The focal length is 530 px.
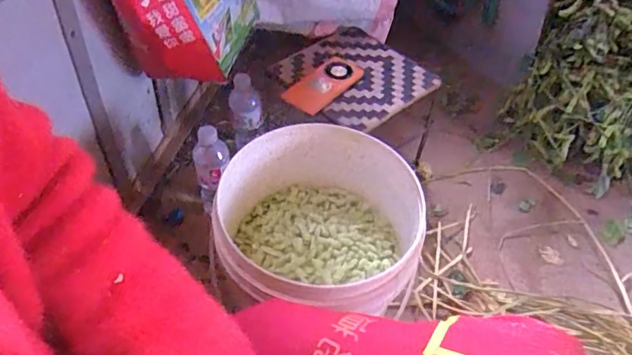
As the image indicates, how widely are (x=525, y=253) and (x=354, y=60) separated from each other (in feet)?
1.598

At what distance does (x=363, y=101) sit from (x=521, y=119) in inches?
17.23

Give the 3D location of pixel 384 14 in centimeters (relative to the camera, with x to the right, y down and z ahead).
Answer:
(13.5, -32.3, 103.8)

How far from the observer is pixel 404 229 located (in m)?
0.762

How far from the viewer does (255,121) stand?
102.1 centimetres

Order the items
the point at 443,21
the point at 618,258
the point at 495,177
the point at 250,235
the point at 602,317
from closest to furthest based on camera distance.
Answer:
the point at 250,235 → the point at 602,317 → the point at 618,258 → the point at 495,177 → the point at 443,21

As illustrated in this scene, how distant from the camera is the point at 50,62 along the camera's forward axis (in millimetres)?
700

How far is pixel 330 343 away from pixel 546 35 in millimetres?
958

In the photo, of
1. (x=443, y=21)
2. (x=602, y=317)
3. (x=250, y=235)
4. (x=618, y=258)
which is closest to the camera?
(x=250, y=235)

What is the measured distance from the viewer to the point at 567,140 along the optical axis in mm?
1080

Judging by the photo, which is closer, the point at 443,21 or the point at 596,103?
the point at 596,103

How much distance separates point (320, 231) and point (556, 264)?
0.505m

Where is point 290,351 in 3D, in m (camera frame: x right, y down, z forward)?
(-0.019, 0.129, 0.390)

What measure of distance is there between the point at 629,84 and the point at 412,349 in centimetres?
93.7

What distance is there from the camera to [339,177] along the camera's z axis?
0.799m

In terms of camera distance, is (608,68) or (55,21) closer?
(55,21)

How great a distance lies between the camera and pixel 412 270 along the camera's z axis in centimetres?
68.0

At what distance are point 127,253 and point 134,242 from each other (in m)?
0.013

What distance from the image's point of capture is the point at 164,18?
70.9 cm

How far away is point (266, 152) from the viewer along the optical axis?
768 mm

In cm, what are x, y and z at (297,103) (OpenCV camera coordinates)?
(-3.3, -12.9, 91.0)

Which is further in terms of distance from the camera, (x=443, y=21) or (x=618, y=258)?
(x=443, y=21)

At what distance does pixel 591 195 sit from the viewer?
1093mm
